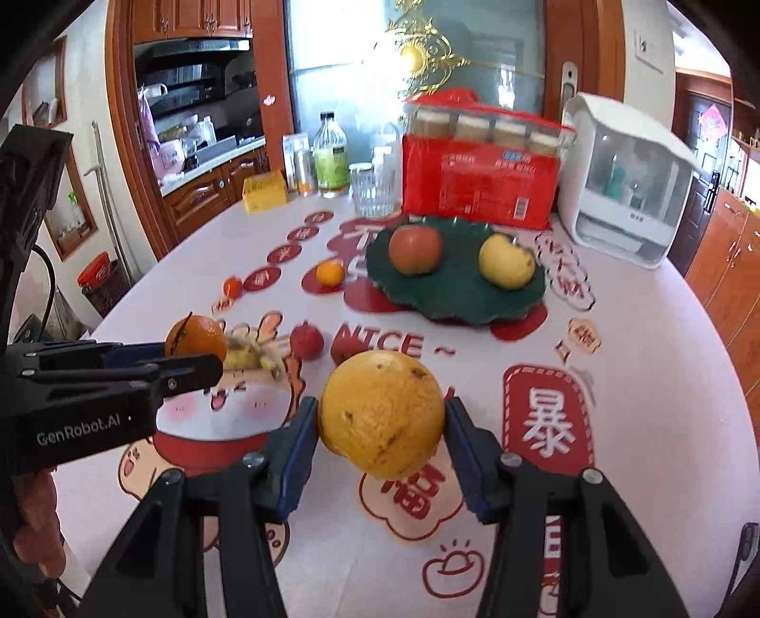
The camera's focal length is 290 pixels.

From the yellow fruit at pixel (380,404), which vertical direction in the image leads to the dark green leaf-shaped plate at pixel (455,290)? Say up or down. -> Up
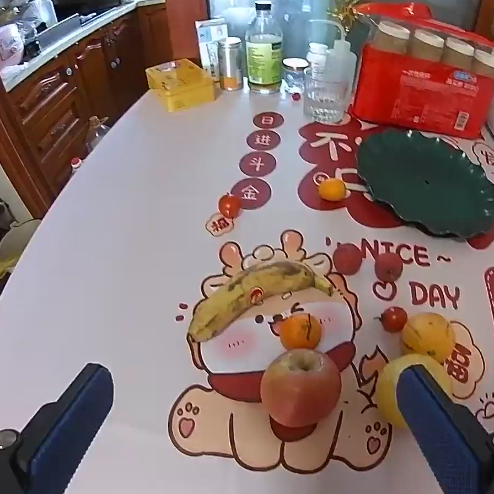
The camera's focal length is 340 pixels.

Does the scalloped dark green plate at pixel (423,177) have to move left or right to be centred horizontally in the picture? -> Left
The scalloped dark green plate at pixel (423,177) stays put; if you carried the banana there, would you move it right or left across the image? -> Right
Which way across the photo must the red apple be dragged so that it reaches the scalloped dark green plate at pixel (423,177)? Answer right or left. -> Right
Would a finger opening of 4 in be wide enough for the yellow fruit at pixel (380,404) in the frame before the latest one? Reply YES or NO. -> YES
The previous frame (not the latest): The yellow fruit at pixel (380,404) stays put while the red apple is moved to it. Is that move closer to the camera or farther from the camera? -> Closer
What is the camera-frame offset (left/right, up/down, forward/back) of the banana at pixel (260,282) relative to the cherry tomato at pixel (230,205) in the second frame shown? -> 1.4 in right, 3.6 in down and 3.1 in back
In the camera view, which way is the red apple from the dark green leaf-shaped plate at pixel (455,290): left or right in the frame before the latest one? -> Left
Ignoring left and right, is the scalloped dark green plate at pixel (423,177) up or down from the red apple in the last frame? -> Up
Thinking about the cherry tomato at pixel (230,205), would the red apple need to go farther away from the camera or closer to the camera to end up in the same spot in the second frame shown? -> Farther
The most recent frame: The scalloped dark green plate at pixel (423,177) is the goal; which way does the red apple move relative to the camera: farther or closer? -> Farther
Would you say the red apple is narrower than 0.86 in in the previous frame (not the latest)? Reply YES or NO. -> NO
